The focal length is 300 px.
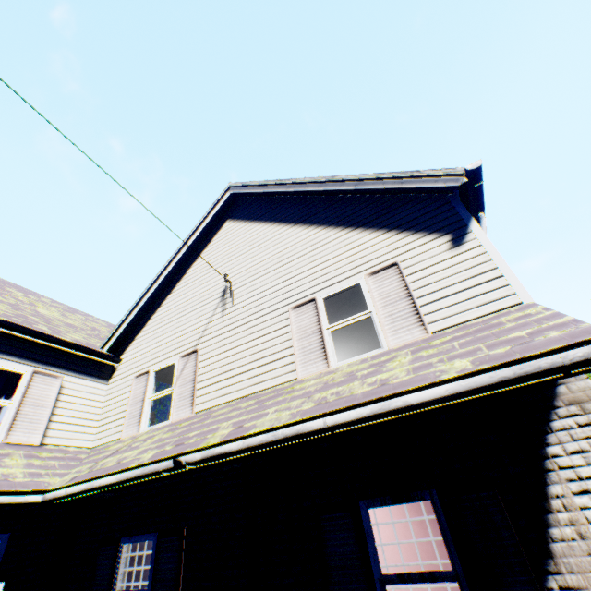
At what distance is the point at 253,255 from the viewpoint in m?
7.92

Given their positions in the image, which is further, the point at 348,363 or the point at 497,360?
the point at 348,363

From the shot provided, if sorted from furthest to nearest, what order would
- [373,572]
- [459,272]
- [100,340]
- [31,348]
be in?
[100,340]
[31,348]
[459,272]
[373,572]

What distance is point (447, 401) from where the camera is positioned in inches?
115

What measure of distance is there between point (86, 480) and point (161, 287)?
541cm

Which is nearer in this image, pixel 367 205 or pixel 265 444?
pixel 265 444

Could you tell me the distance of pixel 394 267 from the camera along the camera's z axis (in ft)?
18.0

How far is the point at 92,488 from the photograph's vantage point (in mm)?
4844

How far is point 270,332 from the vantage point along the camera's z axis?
633 cm

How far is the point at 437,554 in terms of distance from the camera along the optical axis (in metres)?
6.33

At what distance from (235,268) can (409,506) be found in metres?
7.23

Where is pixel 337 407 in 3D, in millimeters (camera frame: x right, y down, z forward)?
(505, 1348, 3551)

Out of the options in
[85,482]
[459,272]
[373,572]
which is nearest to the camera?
[373,572]

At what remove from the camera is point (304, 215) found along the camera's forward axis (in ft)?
24.9

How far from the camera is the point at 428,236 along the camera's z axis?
5441 mm

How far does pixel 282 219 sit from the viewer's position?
802 cm

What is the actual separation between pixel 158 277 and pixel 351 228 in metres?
6.12

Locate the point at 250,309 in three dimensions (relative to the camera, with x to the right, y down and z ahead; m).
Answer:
(-1.06, 0.34, 6.98)

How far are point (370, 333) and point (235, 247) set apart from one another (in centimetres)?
487

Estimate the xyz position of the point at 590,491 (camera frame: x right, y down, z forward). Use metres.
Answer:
(3.05, 2.03, 3.05)

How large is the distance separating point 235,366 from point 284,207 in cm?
449

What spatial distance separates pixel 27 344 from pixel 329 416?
7956 millimetres
